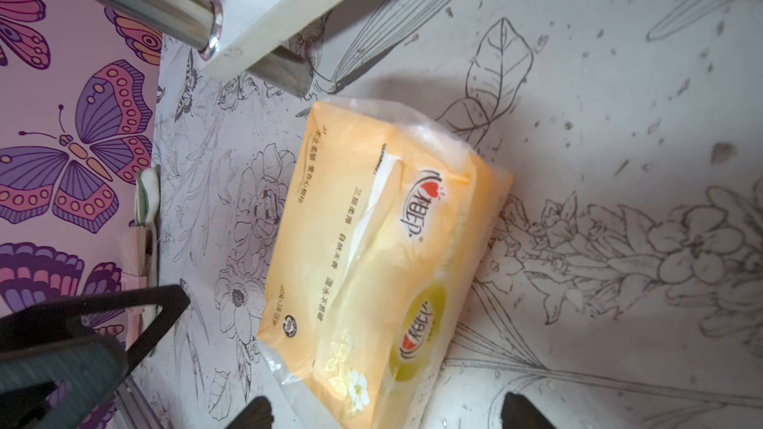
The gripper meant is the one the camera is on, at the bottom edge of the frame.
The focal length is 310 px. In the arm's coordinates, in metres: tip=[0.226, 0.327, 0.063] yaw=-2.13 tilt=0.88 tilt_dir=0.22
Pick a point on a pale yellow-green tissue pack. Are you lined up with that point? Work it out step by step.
Pale yellow-green tissue pack: at (393, 203)
Spot straight below the gripper: (469, 375)
Gap right in the image ≈ -0.008 m
Gap up in the image ≈ 0.066 m
Image right, in the arm's axes = (cos(yaw), sin(yaw)) = (cos(-2.13), sin(-2.13)) = (-0.531, -0.848)
Image up, in the arm's axes = (-sin(yaw), cos(yaw)) = (0.848, -0.531)
Move = gap right · image right + gap up · image up = -0.008 · (-0.531, -0.848) + 0.066 · (0.848, -0.531) = (0.060, -0.028) m
Goal = tip + move = (0.226, 0.327) + (0.060, -0.028) = (0.286, 0.299) m
Distance to move = √(0.060² + (-0.028)²) = 0.066 m
Lined up (within 0.02 m)? 0.066 ≥ 0.02, so no
